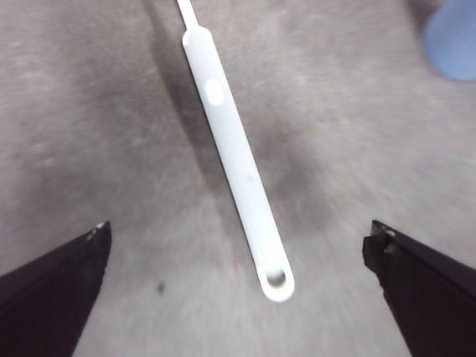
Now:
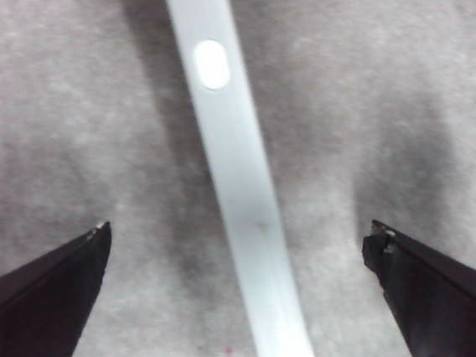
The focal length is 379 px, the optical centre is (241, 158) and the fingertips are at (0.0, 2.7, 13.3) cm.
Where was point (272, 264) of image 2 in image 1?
[258, 202]
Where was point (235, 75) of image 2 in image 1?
[227, 97]
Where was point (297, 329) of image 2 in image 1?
[276, 242]
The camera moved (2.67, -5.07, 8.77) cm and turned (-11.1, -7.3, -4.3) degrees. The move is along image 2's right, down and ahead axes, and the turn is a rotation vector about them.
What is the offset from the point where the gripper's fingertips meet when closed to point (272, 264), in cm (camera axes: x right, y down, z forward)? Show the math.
Same point in image 1: (258, 202)
Lens distortion: small
With the camera's turn undone = (258, 202) rotated by (11.1, 7.3, 4.3) degrees = (306, 131)
Disparity in y = 131 - 264 = -133 px
Pixels from centre = 131 - 158 = -27 px
Depth = (focal length * move down - pixels from centre * move ahead) / disparity = (379 * (-5.07) - (-27) * 8.77) / (-133) = (-1921.53 - (-236.79)) / (-133) = -1684.74 / (-133) = 12.7 cm
Right of the camera = (x - centre x) * depth / focal length = (272 - 241) * 12.7 / 379 = 1.0 cm
Down from the camera = (y - centre y) * depth / focal length = (264 - 158) * 12.7 / 379 = 3.6 cm
Offset = (right, down, depth) - fingertips = (1.0, 3.6, 12.7) - (0.0, 2.7, 13.3) = (1.0, 0.9, -0.6) cm
Would the fingertips close on that exact spot? yes
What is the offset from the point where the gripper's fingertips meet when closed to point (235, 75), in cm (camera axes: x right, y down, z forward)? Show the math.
Same point in image 1: (227, 97)
Lens distortion: small
With the camera's turn undone = (227, 97) rotated by (11.1, 7.3, 4.3) degrees = (284, 19)
Disparity in y = 19 - 75 = -56 px
Pixels from centre = 19 - 158 = -139 px
Depth = (focal length * move down - pixels from centre * move ahead) / disparity = (379 * (-5.07) - (-139) * 8.77) / (-56) = (-1921.53 - (-1219.03)) / (-56) = -702.5 / (-56) = 12.5 cm
Right of the camera = (x - centre x) * depth / focal length = (235 - 241) * 12.5 / 379 = -0.2 cm
Down from the camera = (y - centre y) * depth / focal length = (75 - 158) * 12.5 / 379 = -2.7 cm
Offset = (right, down, depth) - fingertips = (-0.2, -2.7, 12.5) - (0.0, 2.7, 13.3) = (-0.2, -5.4, -0.8) cm
Would the fingertips close on that exact spot? no
